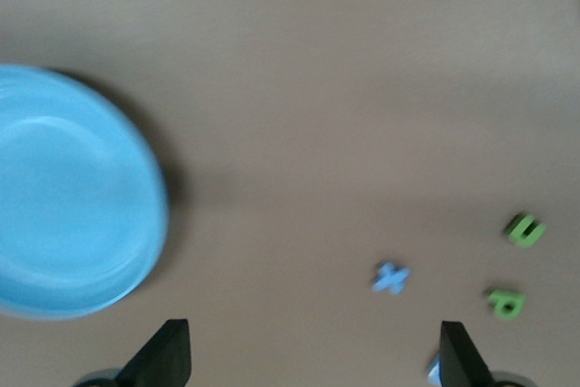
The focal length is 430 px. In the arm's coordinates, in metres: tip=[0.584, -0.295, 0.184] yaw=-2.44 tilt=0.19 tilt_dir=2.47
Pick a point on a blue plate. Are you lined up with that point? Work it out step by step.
Blue plate: pixel (78, 204)
Spot straight below the gripper: (319, 198)
Error right in the picture ≈ -0.192 m
Error up in the picture ≈ 0.002 m
Picture right, in the arm's axes = (cos(yaw), sin(yaw)) = (cos(-2.44), sin(-2.44)) = (-0.764, -0.645)
Picture up, in the arm's axes = (-sin(yaw), cos(yaw)) = (0.645, -0.764)
Move = error right × picture right + error up × picture up = -0.192 × (-0.764, -0.645) + 0.002 × (0.645, -0.764) = (0.148, 0.122) m
Goal = tip + move = (0.584, -0.295) + (0.148, 0.122) = (0.732, -0.173) m
Distance to move = √(0.148² + 0.122²) = 0.192 m
Lined up (within 0.02 m)? 0.192 ≥ 0.02, so no
